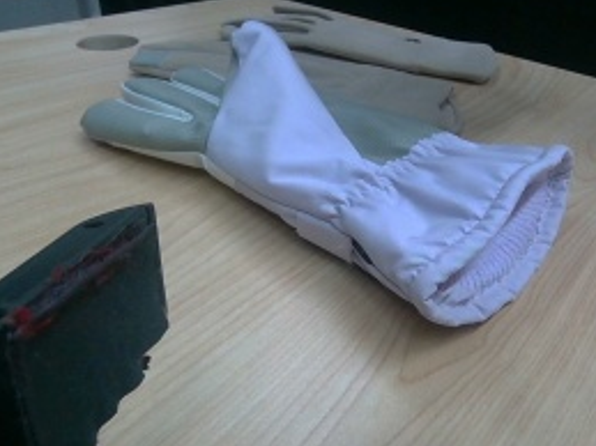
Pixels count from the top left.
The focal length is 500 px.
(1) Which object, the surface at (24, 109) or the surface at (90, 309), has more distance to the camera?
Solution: Looks like the surface at (24, 109).
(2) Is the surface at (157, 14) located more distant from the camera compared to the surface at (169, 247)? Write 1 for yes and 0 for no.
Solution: 1
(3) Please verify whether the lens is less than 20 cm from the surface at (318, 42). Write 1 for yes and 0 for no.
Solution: 0
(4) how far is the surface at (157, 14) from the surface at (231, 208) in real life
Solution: Around 37.9 cm, point to point.
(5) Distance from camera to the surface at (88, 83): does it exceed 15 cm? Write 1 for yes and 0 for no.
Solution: 1
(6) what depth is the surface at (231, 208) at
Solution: Close to 23.5 cm.
